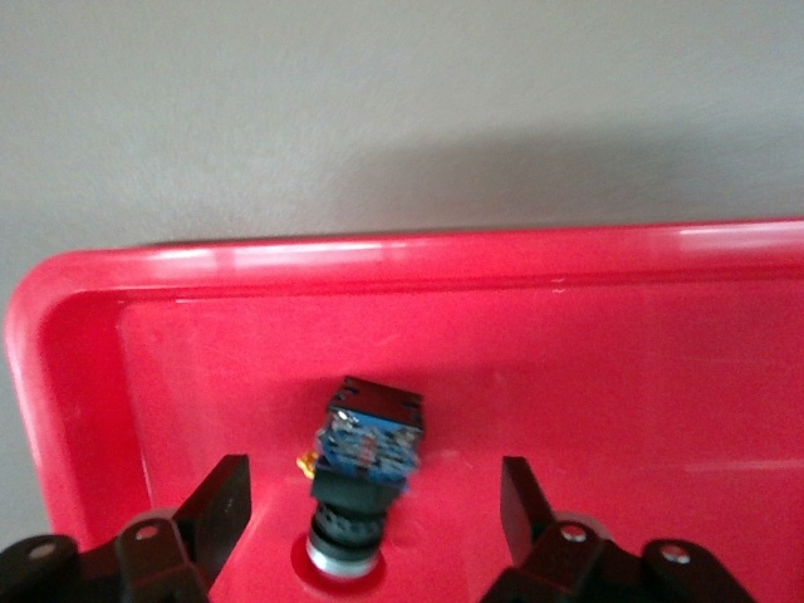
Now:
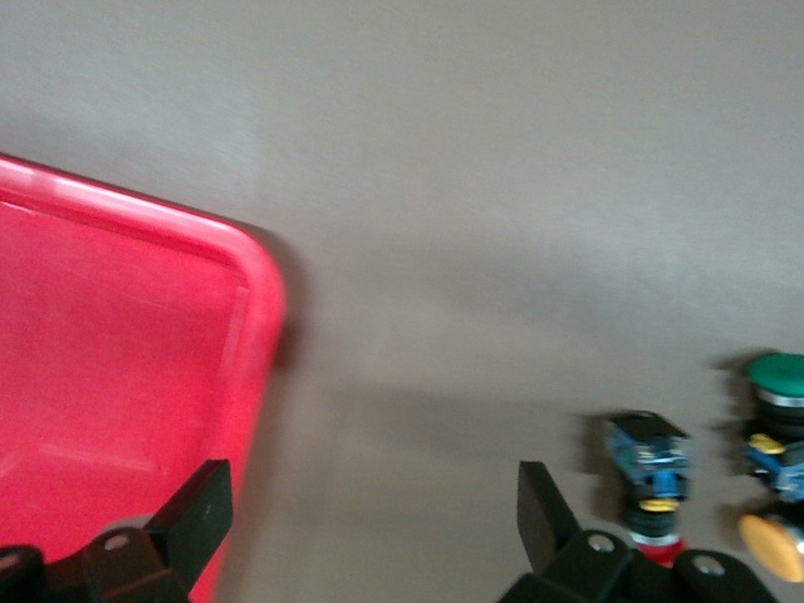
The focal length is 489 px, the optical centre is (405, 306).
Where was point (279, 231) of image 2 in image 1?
out of view
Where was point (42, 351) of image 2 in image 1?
[597, 457]
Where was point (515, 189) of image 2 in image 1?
out of view
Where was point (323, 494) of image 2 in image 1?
out of view
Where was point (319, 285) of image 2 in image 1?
out of view
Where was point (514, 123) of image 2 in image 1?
out of view
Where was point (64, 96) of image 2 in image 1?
[578, 121]
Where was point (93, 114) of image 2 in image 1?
[619, 132]
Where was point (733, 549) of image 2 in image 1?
out of view
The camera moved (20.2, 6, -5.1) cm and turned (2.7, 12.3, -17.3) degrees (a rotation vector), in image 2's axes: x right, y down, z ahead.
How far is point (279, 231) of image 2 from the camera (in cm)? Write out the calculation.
In image 1: out of view, so can't triangulate
Depth ≈ 25.1 cm
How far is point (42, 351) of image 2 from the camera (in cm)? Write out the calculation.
In image 1: (597, 457)
Lens distortion: small
Corrected for the turn = (597, 457) rotated by (-2.7, -12.3, 17.3) degrees = (433, 508)
Disparity in x = 433 − 42 = 391 px
Pixels from centre = 433 − 405 = 28 px
Depth = (focal length × move right − pixels from centre × move ahead) ÷ disparity = (489 × 20.2 − 28 × (-5.1)) ÷ 391 = (9877.8 − (-142.8)) ÷ 391 = 10020.6 ÷ 391 = 25.6 cm
